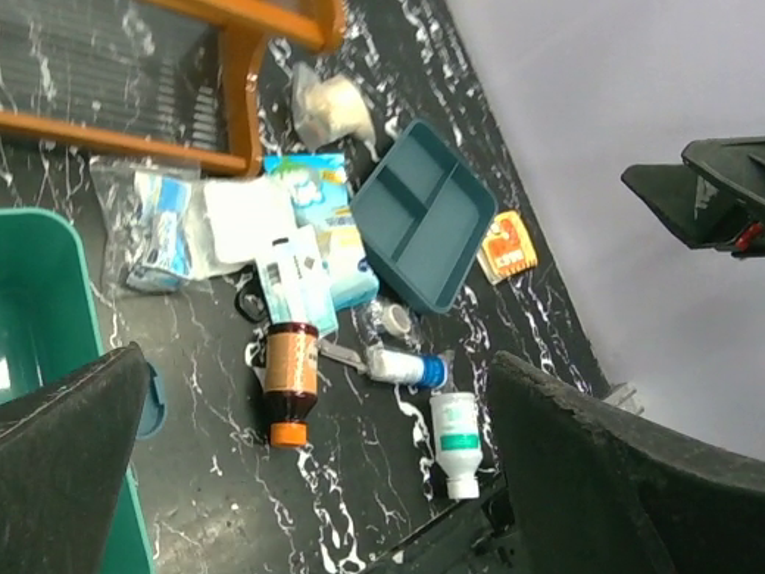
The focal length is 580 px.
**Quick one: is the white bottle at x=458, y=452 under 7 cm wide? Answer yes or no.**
Yes

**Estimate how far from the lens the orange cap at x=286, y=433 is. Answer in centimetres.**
45.4

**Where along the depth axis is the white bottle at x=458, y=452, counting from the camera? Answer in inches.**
21.6

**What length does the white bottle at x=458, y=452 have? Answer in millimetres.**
97

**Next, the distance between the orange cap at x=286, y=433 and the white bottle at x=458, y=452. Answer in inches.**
7.5

